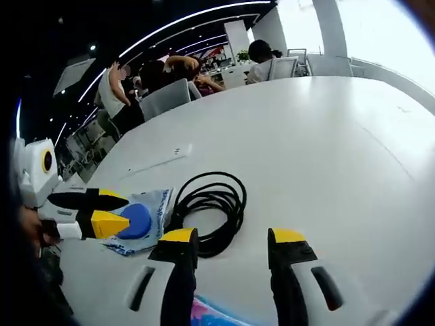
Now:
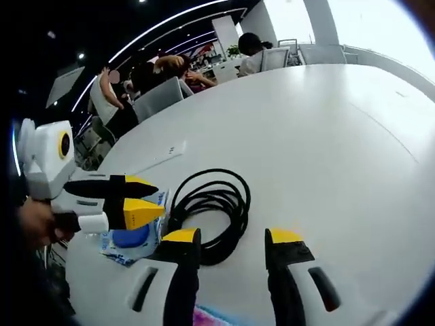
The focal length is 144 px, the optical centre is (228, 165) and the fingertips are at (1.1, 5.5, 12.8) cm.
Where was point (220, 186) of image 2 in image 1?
[220, 187]
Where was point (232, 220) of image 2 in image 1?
[228, 217]
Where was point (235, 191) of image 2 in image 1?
[233, 193]
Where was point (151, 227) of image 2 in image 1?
[154, 220]
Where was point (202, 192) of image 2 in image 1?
[203, 192]
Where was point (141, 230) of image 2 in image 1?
[144, 222]
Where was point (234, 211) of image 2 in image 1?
[232, 210]
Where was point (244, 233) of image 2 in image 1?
[240, 230]
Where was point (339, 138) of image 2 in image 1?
[338, 150]
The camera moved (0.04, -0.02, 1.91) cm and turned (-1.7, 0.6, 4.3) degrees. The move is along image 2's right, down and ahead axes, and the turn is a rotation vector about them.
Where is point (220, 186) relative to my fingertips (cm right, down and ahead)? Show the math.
Match in image 1: (220, 187)
Lens distortion: small
With the camera's turn undone = (220, 187) rotated by (1.7, -0.6, -4.3) degrees = (220, 183)
Shift in y = 183 − 186 = -3 px, too small to triangulate
Depth ≈ 22.1 cm
Right of the camera = (x − centre x) × depth / focal length = (220 − 228) × 22.1 / 144 = -1.2 cm
Down from the camera = (y − centre y) × depth / focal length = (186 − 165) × 22.1 / 144 = 3.2 cm
From the fingertips = (right, down, depth) − fingertips = (-1.2, 3.2, 22.1) − (1.1, 5.5, 12.8) = (-2.3, -2.3, 9.3) cm
Is that point where the fingertips would close? no
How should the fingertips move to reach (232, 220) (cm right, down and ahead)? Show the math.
Match in image 1: (228, 217)
Lens distortion: small
With the camera's turn undone = (228, 217) rotated by (1.7, -0.6, -4.3) degrees = (230, 212)
Shift in y = 212 − 220 = -8 px, too small to triangulate
Depth ≈ 16.5 cm
Right of the camera ≈ 0.4 cm
Down from the camera ≈ 6.6 cm
From the fingertips = (right, down, depth) − fingertips = (0.4, 6.6, 16.5) − (1.1, 5.5, 12.8) = (-0.7, 1.1, 3.7) cm
Is that point where the fingertips would close? no
